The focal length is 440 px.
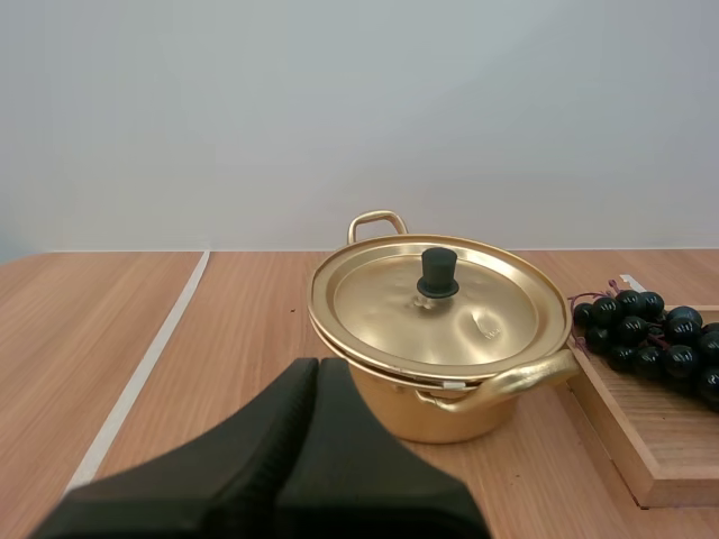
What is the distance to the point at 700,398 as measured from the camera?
0.955 ft

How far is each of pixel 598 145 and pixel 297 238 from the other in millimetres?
332

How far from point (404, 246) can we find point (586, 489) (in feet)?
0.662

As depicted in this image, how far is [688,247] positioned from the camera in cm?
51.3

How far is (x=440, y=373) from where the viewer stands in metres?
0.220

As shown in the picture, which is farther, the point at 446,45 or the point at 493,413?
the point at 446,45

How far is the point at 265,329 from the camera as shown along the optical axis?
370mm

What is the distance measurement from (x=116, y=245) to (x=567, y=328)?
18.21 inches

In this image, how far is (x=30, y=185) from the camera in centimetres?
44.5

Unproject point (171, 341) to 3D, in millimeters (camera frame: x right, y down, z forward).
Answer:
(-160, 60, 354)

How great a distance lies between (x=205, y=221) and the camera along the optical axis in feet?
1.553

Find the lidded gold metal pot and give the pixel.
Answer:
[449, 414]

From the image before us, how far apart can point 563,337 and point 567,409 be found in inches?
3.20

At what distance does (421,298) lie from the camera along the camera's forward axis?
27.9 cm

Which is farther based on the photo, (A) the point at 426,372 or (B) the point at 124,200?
(B) the point at 124,200

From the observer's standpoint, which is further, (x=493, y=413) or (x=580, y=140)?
(x=580, y=140)

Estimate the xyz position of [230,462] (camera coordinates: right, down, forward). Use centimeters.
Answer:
(-2.0, 2.8, 6.3)

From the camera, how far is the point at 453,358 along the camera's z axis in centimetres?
23.7
